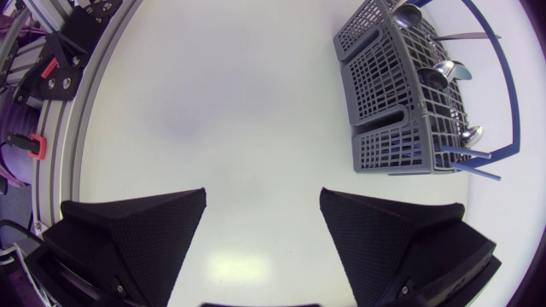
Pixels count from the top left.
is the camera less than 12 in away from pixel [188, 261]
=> Yes
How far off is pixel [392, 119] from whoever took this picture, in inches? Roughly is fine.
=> About 7 in
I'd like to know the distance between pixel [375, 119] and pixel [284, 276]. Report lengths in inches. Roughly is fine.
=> About 8 in
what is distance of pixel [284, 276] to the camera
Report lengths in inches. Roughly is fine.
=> About 8 in
